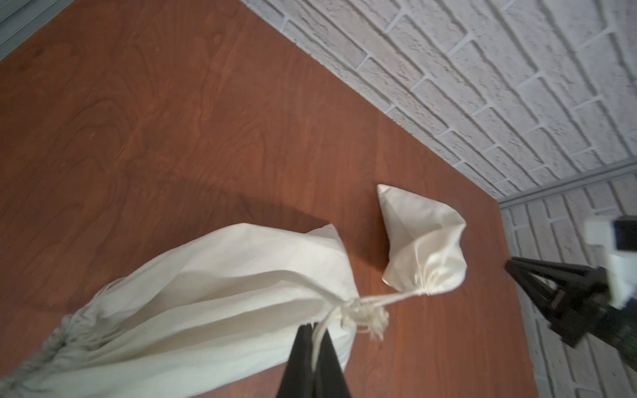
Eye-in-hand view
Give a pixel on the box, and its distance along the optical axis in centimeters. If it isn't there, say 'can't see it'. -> can't see it
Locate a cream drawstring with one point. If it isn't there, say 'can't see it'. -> [389, 300]
